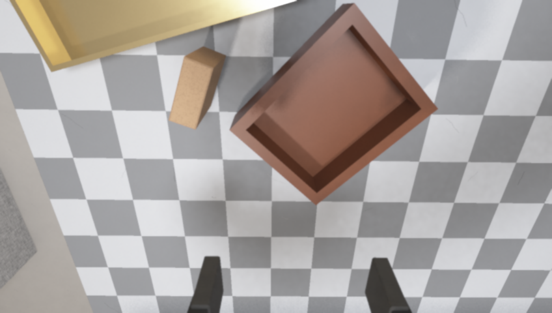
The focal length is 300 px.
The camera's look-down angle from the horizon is 64 deg.
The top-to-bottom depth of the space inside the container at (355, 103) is 0.025 m.
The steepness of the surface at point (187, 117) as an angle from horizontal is 0 deg.
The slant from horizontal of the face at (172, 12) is 0 deg.
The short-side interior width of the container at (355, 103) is 0.073 m.
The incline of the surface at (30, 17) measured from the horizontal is 90 deg.
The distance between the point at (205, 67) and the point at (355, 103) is 0.114 m.
